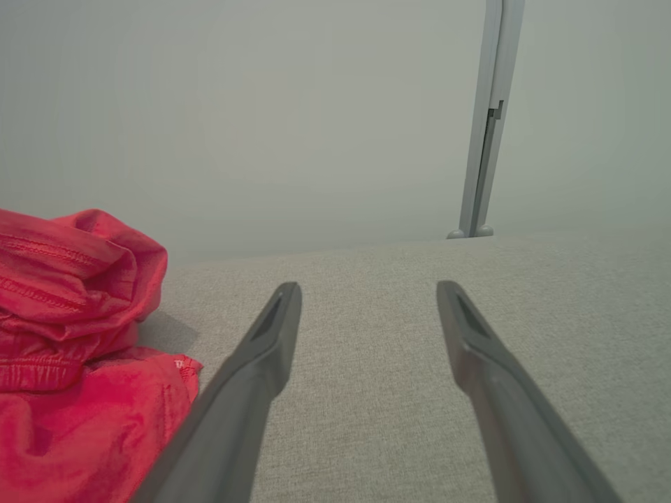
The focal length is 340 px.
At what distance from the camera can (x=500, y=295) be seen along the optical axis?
0.313 metres

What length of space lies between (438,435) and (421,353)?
0.068 metres

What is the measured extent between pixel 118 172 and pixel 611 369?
76.8 cm

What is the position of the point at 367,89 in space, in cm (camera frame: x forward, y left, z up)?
(61.1, -5.7, 28.5)

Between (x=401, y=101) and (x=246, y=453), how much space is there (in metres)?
0.652

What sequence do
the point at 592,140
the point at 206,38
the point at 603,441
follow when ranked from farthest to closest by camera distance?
1. the point at 592,140
2. the point at 206,38
3. the point at 603,441

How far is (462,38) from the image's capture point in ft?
1.892

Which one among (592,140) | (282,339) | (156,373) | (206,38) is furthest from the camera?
(592,140)

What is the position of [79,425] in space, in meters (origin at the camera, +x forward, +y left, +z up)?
(0.201, 0.144, -0.098)

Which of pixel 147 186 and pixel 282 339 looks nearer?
pixel 282 339

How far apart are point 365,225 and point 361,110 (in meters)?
0.228

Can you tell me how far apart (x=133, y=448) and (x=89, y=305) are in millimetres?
85

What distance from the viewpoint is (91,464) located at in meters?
0.169

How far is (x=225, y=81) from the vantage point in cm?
59.8

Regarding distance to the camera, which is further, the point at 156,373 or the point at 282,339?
the point at 156,373

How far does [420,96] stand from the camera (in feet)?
2.029

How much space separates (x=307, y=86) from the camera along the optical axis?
0.605 m

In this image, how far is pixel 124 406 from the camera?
0.706 feet

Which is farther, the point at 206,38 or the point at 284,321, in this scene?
the point at 206,38

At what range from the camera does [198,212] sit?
70.5 cm

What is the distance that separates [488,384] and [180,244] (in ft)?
2.467

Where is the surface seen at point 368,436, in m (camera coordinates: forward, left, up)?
(0.204, -0.020, -0.113)

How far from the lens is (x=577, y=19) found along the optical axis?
0.565 m
